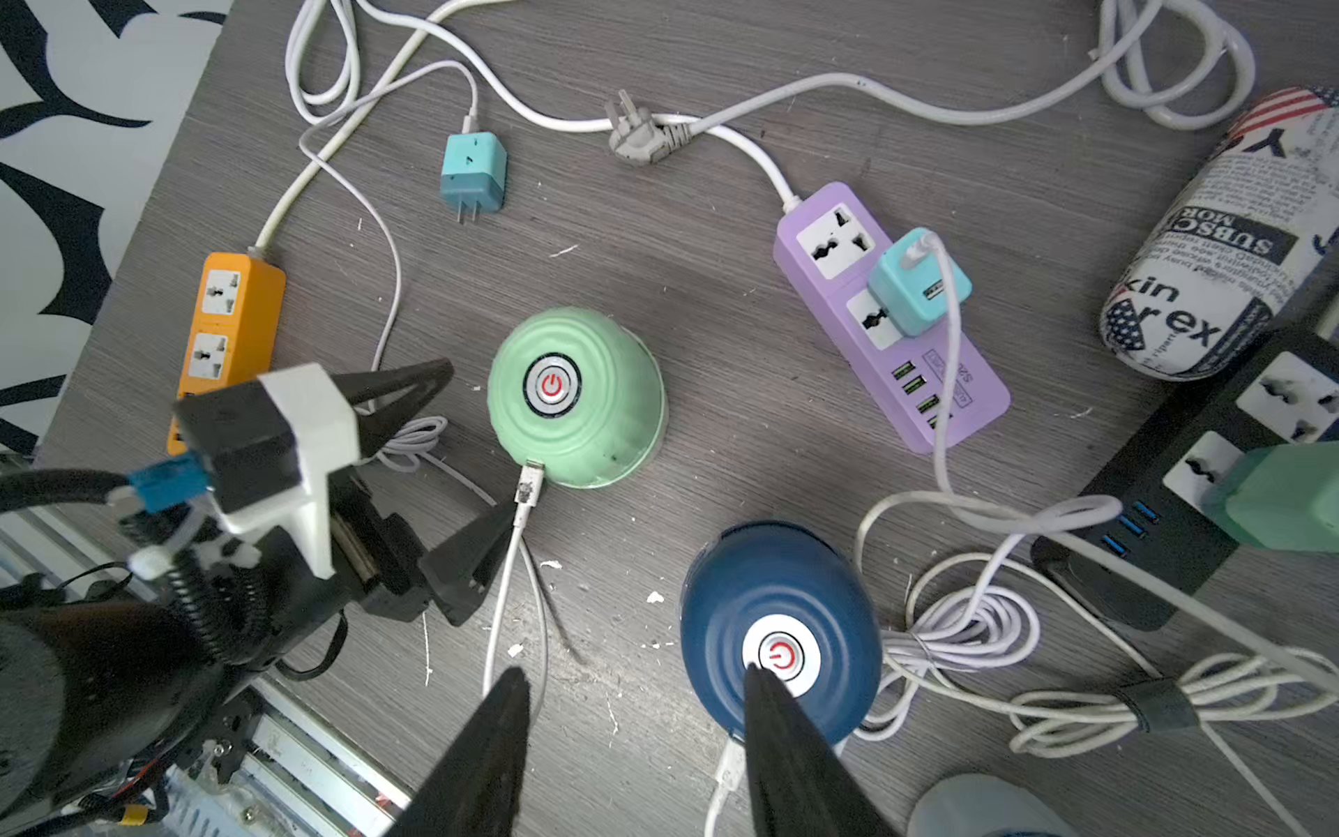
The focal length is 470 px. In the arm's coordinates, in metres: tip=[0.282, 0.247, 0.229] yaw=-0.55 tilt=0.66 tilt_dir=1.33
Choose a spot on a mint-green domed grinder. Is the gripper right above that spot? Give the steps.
Mint-green domed grinder: pixel (579, 411)
Going straight down, the gripper lands at: (707, 594)
Error right in the picture ~ -0.056 m
Error up in the picture ~ 0.075 m
Picture right, in the arm's axes = (cos(yaw), sin(yaw)) = (cos(-0.55), sin(-0.55)) = (0.853, -0.523)
Picture up, in the arm's axes = (-sin(yaw), cos(yaw)) = (0.523, 0.853)
Move = error right * picture right + error up * picture up = -0.056 * (0.853, -0.523) + 0.075 * (0.523, 0.853) = (-0.009, 0.093) m
Goal = tip + move = (0.282, 0.247) + (-0.009, 0.093) = (0.273, 0.340) m
Distance to move = sqrt((-0.009)**2 + 0.093**2) = 0.093 m
Lined up (within 0.02 m)? 0.093 >= 0.02, so no
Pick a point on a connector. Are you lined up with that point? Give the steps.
Connector: pixel (644, 141)
Going straight down, the gripper lands at: (707, 594)
Error right in the picture ~ -0.047 m
Error up in the picture ~ 0.266 m
Picture right, in the arm's axes = (cos(yaw), sin(yaw)) = (cos(-0.55), sin(-0.55)) = (0.853, -0.523)
Picture up, in the arm's axes = (-sin(yaw), cos(yaw)) = (0.523, 0.853)
Move = error right * picture right + error up * picture up = -0.047 * (0.853, -0.523) + 0.266 * (0.523, 0.853) = (0.099, 0.251) m
Goal = tip + move = (0.282, 0.247) + (0.099, 0.251) = (0.381, 0.498) m
Distance to move = sqrt(0.099**2 + 0.251**2) = 0.270 m
Lined up (within 0.02 m)? 0.270 >= 0.02, so no
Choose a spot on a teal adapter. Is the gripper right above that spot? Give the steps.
Teal adapter: pixel (904, 286)
Going straight down, the gripper lands at: (707, 594)
Error right in the picture ~ 0.094 m
Error up in the picture ~ 0.134 m
Picture right, in the arm's axes = (cos(yaw), sin(yaw)) = (cos(-0.55), sin(-0.55)) = (0.853, -0.523)
Picture up, in the arm's axes = (-sin(yaw), cos(yaw)) = (0.523, 0.853)
Move = error right * picture right + error up * picture up = 0.094 * (0.853, -0.523) + 0.134 * (0.523, 0.853) = (0.150, 0.065) m
Goal = tip + move = (0.282, 0.247) + (0.150, 0.065) = (0.432, 0.312) m
Distance to move = sqrt(0.150**2 + 0.065**2) = 0.163 m
Lined up (within 0.02 m)? 0.163 >= 0.02, so no
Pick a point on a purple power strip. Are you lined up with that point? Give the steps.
Purple power strip: pixel (830, 245)
Going straight down, the gripper lands at: (707, 594)
Error right in the picture ~ 0.069 m
Error up in the picture ~ 0.181 m
Picture right, in the arm's axes = (cos(yaw), sin(yaw)) = (cos(-0.55), sin(-0.55)) = (0.853, -0.523)
Picture up, in the arm's axes = (-sin(yaw), cos(yaw)) = (0.523, 0.853)
Move = error right * picture right + error up * picture up = 0.069 * (0.853, -0.523) + 0.181 * (0.523, 0.853) = (0.154, 0.118) m
Goal = tip + move = (0.282, 0.247) + (0.154, 0.118) = (0.436, 0.365) m
Distance to move = sqrt(0.154**2 + 0.118**2) = 0.194 m
Lined up (within 0.02 m)? 0.194 >= 0.02, so no
